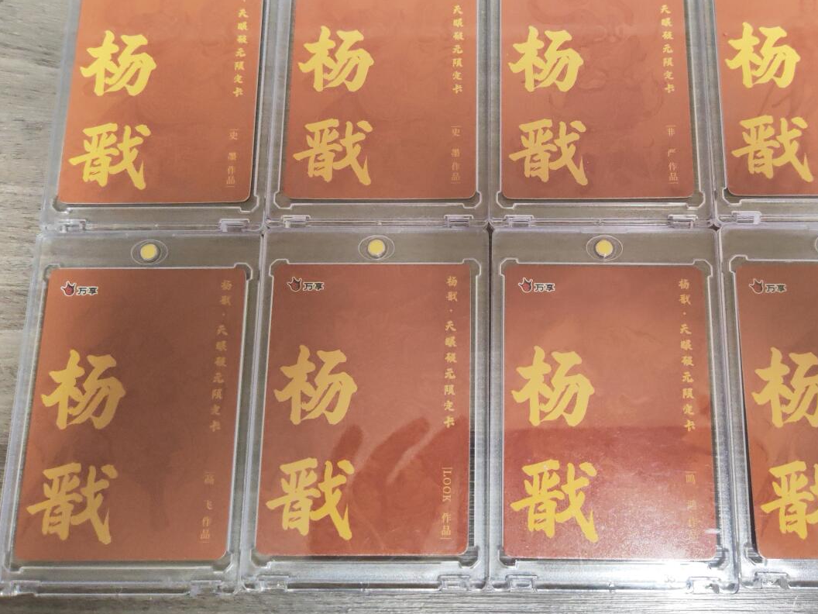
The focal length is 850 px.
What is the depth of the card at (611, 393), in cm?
25.9
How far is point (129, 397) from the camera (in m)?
0.26
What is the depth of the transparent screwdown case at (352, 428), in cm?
26.0
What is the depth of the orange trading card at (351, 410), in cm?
26.0
